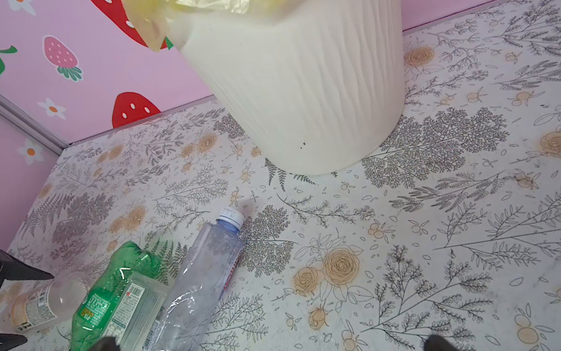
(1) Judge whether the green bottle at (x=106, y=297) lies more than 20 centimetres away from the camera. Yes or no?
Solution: Yes
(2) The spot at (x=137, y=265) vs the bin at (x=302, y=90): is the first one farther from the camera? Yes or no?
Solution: Yes
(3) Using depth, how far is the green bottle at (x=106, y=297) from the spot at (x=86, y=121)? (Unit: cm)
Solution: 54.2 centimetres
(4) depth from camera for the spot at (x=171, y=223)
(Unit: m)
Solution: 0.480 metres
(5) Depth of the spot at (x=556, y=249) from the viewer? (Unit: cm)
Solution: 26.8 centimetres
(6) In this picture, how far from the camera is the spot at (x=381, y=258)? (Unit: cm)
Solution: 32.2 centimetres
